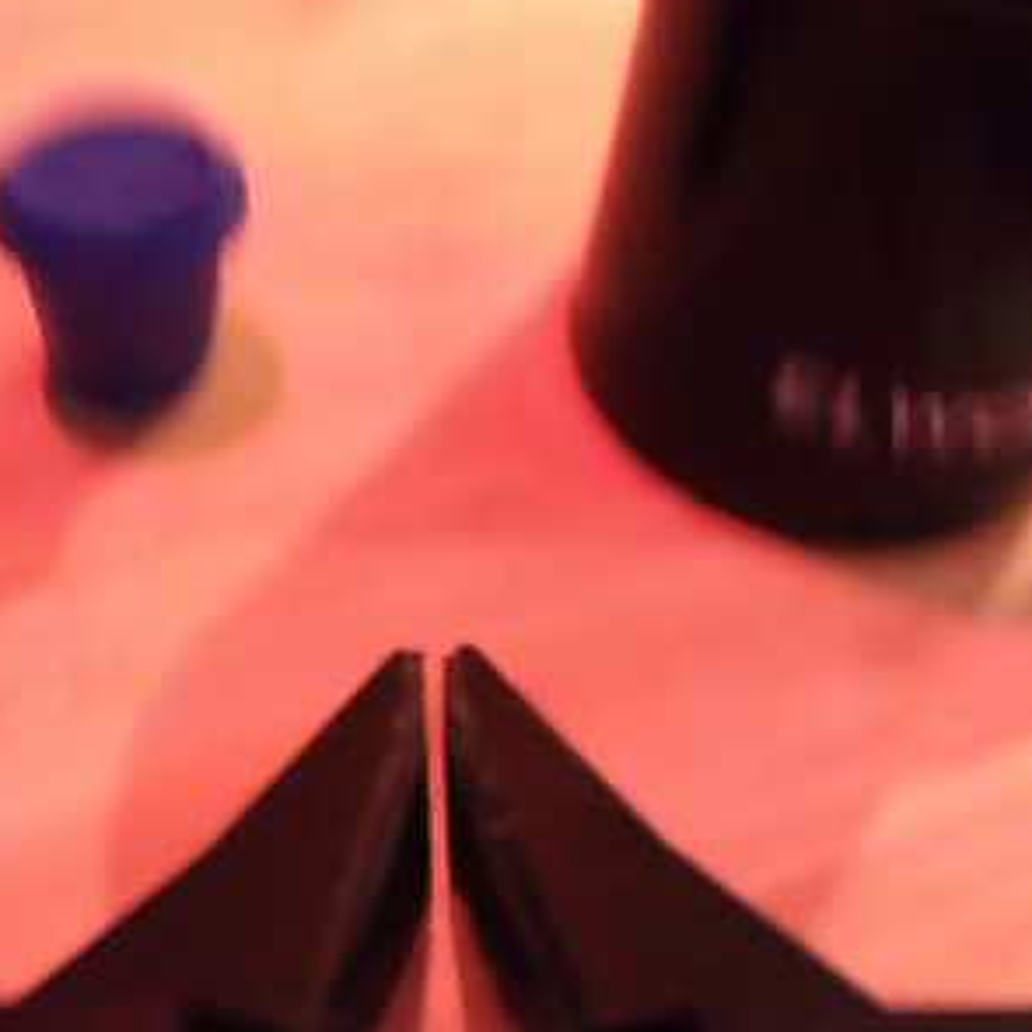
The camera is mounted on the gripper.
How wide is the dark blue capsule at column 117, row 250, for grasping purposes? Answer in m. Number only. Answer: 0.031
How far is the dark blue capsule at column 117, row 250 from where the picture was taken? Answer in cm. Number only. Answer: 21.0
